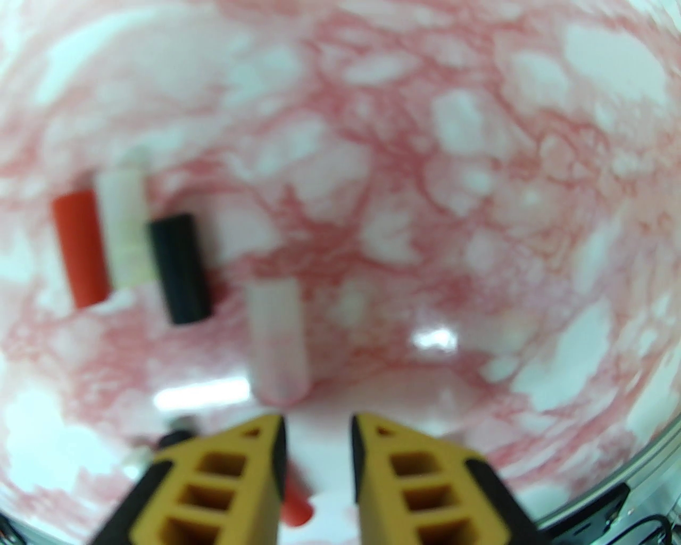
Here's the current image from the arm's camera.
range to point 499,150 = 97mm
point 53,232 z distance from camera = 106mm
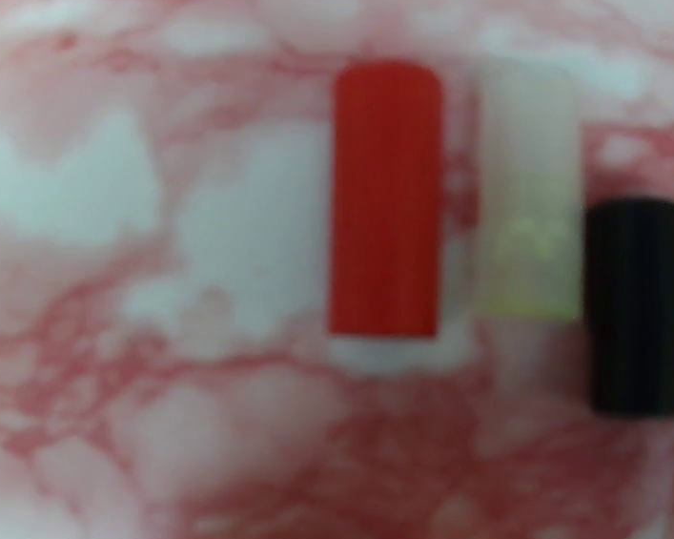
range to point 80,320 = 98mm
point 506,417 z distance from camera = 92mm
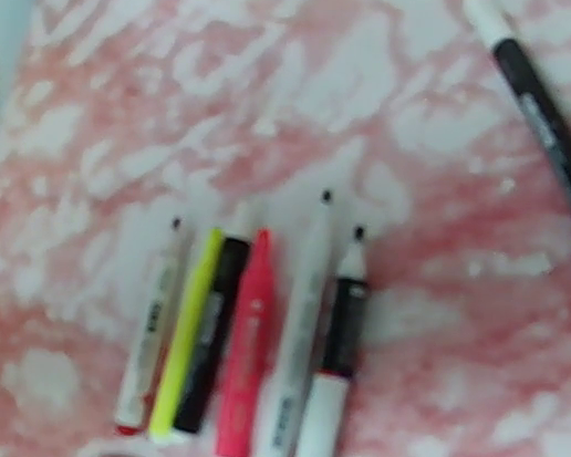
range to point 366,40 = 379mm
point 215,308 z distance from camera = 380mm
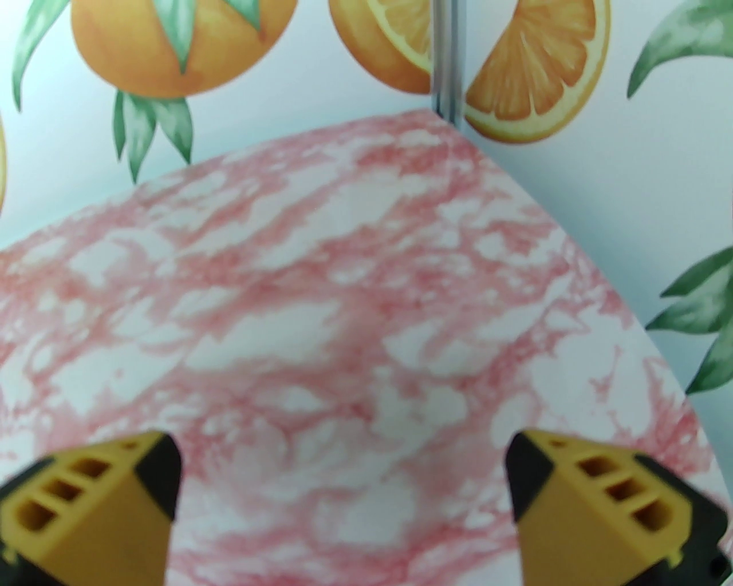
range to point 539,170 = 360mm
point 164,284 z distance from camera = 293mm
